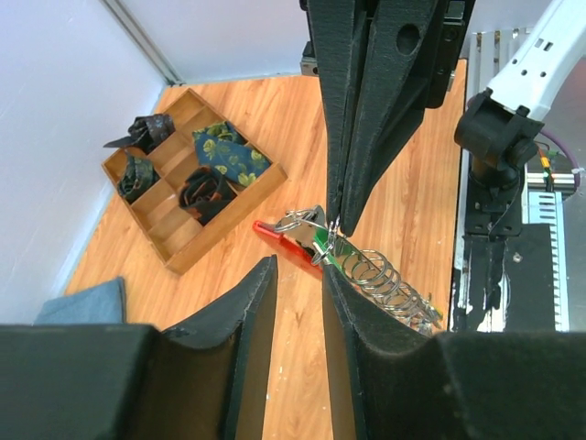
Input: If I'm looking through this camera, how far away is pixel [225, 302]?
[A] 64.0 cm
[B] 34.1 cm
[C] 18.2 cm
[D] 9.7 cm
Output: D
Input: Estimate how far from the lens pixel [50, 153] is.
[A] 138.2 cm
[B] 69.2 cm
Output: B
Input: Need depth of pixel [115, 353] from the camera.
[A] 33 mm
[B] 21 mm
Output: A
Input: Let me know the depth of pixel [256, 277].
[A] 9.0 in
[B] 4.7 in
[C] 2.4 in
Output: B
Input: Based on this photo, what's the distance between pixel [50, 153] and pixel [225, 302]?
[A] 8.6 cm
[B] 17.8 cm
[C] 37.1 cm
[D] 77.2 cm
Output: D
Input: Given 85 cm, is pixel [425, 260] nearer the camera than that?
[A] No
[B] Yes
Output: B
